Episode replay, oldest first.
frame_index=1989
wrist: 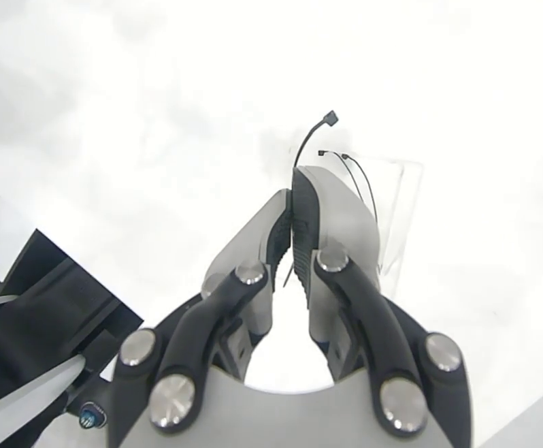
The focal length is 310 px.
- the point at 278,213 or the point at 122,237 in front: The point at 278,213.
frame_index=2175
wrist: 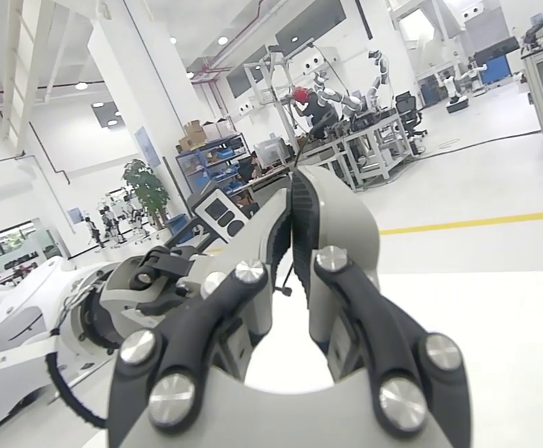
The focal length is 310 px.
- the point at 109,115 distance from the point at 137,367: 858.0 cm.
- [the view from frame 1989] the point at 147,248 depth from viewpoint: 28.0 cm.
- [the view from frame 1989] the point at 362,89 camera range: 20.4 cm.
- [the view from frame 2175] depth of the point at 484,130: 415.2 cm.
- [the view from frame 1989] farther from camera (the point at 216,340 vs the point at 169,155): The point at 169,155.
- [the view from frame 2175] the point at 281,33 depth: 698.8 cm.
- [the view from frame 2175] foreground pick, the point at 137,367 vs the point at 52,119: The point at 137,367.
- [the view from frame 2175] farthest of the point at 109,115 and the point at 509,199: The point at 109,115.
